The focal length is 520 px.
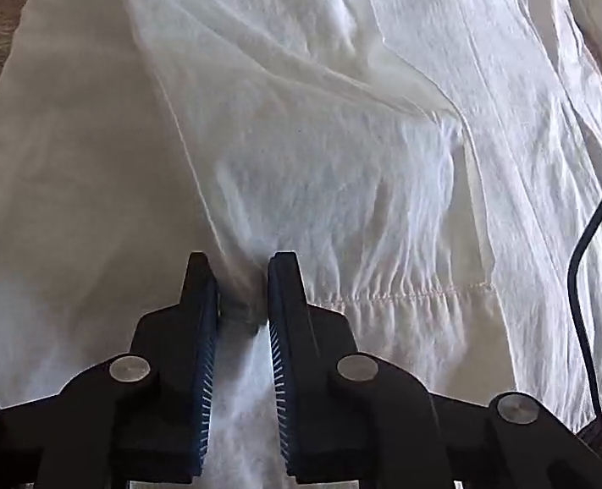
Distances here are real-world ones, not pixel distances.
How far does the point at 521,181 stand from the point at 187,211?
178mm

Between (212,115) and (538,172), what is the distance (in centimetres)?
19.1

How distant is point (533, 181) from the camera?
9.81 inches

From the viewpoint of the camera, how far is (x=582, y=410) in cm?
23.3

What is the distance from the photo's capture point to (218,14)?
6.15 inches

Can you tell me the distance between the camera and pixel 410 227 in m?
0.16

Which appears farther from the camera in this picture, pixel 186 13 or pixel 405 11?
pixel 405 11

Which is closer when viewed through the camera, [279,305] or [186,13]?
[279,305]

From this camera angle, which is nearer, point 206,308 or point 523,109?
point 206,308

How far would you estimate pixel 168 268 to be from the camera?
128 mm

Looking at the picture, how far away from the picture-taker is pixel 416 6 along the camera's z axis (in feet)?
0.79

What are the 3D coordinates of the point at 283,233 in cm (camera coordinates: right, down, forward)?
(-0.5, -0.3, 13.8)

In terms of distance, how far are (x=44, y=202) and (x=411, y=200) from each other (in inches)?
4.28

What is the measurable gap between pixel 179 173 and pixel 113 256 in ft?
0.09

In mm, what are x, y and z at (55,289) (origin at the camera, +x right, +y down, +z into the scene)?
(-58, 13, 116)

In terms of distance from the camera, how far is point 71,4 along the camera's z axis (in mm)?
134

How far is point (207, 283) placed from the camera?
0.350 feet

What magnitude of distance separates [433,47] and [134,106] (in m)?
0.17

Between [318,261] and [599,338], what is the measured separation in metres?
0.20

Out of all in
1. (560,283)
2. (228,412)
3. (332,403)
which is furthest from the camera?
(560,283)

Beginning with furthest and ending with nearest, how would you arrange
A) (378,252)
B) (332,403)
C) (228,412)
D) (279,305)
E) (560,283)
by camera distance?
(560,283) → (378,252) → (228,412) → (279,305) → (332,403)

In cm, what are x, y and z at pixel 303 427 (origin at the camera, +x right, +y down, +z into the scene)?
(0.1, 2.8, 7.7)

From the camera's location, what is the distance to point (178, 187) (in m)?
0.13
